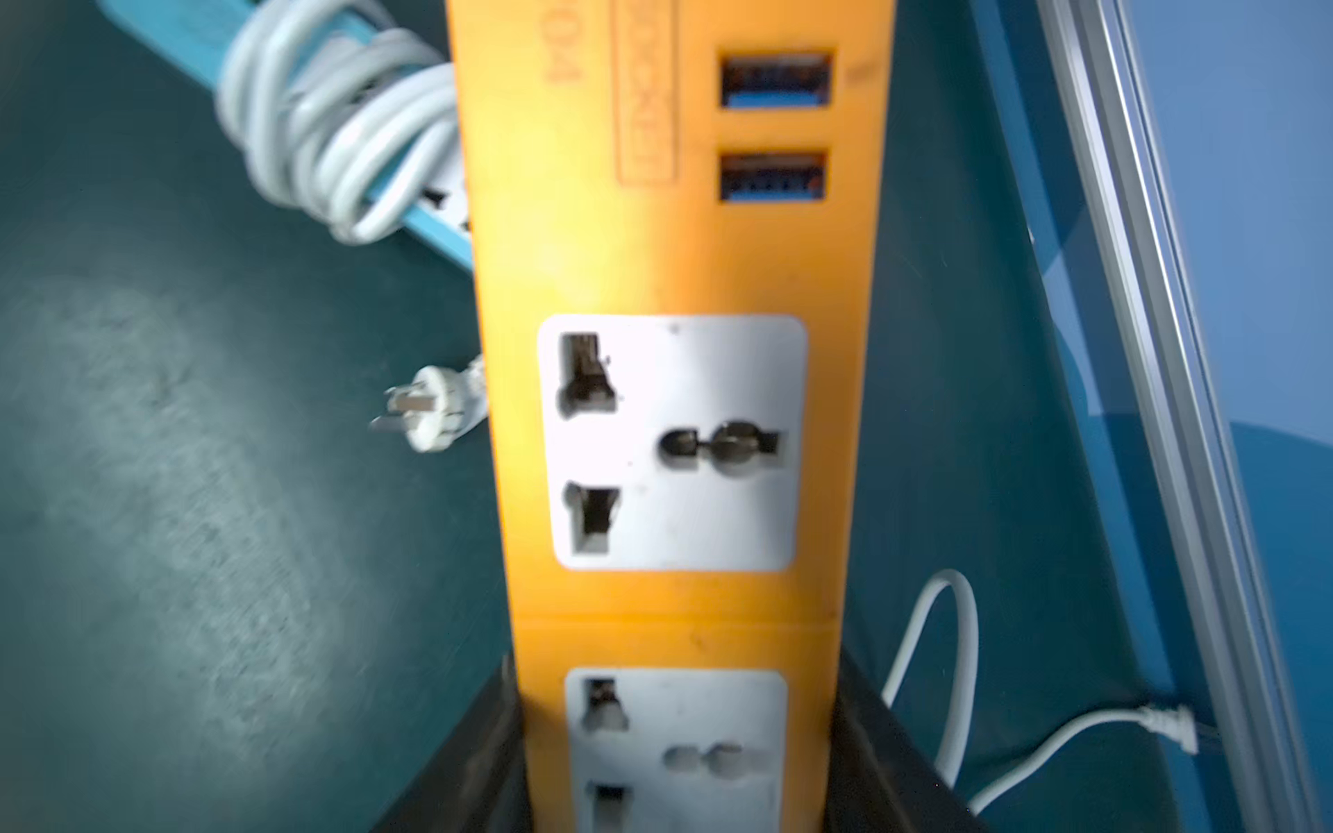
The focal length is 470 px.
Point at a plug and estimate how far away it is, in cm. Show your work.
Position in the image: (437, 409)
Edges: (422, 368), (437, 451)
Size in the image = √((437 − 422)² + (451 − 368)²) = 84 px
Real size ≈ 3.6 cm
Depth = focal length × real size ÷ size in the image = 470 × 3.6 ÷ 84 = 20.1 cm
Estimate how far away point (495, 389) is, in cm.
6.1
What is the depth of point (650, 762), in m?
0.07
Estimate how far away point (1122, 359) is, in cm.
34.5
